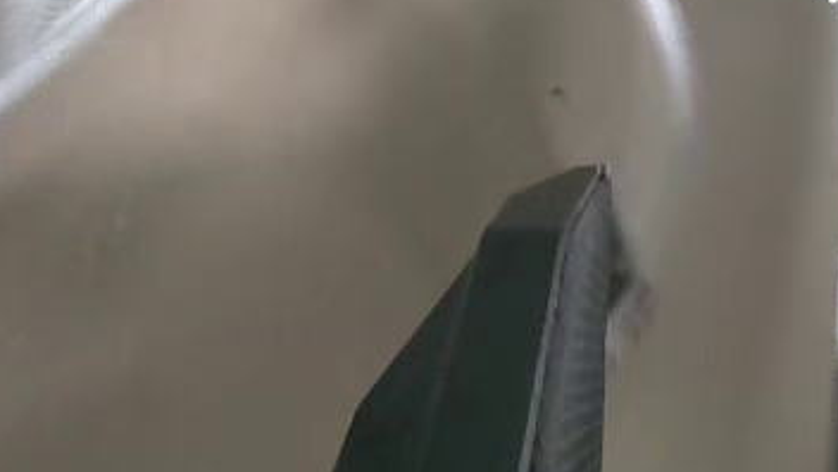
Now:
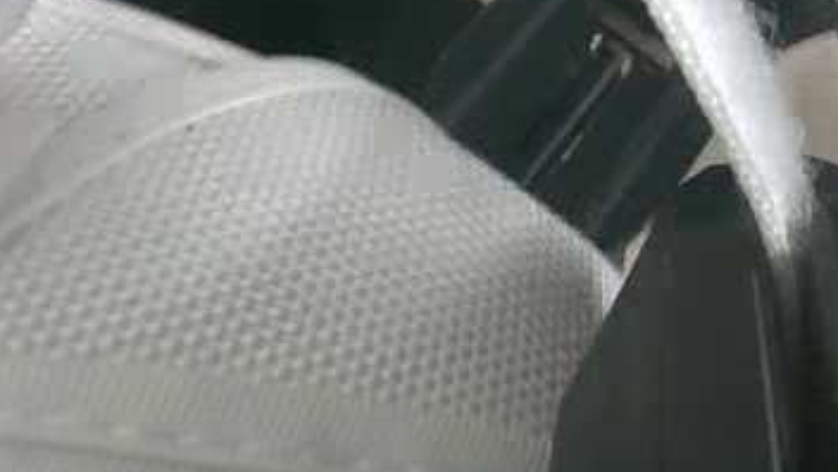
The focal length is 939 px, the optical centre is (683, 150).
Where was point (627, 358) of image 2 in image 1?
on the gripper
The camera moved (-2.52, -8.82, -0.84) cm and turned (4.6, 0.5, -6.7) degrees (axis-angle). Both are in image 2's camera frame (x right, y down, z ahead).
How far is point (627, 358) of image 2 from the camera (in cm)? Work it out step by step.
Match in image 1: it moves with the camera, so can't triangulate
Depth by eye ≈ 6.4 cm
